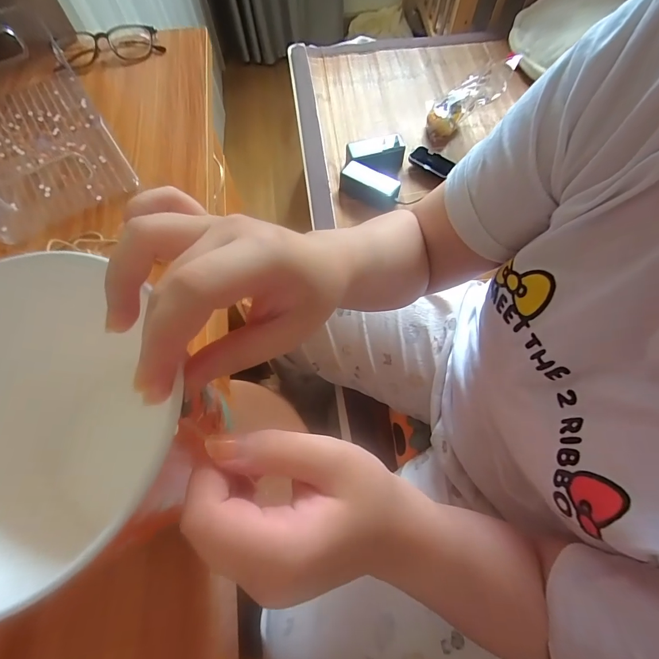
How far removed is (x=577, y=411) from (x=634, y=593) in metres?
0.11

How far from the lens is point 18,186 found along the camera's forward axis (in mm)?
395

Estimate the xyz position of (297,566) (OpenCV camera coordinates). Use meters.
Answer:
(-0.013, 0.096, 0.149)

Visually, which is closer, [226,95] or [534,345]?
[534,345]

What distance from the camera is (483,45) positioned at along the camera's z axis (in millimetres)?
989

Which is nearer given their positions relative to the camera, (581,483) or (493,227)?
(581,483)

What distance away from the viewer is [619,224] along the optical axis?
22.3cm

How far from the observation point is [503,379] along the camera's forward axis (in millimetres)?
342

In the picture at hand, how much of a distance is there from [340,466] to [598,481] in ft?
0.62

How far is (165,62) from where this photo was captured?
496 mm

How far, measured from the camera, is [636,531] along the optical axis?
0.21 m

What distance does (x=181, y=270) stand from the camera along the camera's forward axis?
0.458 feet

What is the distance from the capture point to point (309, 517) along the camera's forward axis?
0.521 feet

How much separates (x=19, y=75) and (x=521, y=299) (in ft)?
2.09

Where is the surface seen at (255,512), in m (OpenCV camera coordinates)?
(-0.031, 0.078, 0.155)

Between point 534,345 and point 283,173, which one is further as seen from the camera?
point 283,173

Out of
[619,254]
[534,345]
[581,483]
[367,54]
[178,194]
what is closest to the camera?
[178,194]

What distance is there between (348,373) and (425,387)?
0.12m

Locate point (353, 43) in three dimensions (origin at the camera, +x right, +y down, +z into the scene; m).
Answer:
(0.067, -0.786, 1.006)

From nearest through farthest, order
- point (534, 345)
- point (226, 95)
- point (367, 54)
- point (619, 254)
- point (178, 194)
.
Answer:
point (178, 194) < point (619, 254) < point (534, 345) < point (367, 54) < point (226, 95)

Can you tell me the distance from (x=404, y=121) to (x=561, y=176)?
2.755ft

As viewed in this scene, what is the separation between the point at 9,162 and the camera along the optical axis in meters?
0.41

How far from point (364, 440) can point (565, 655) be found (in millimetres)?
359
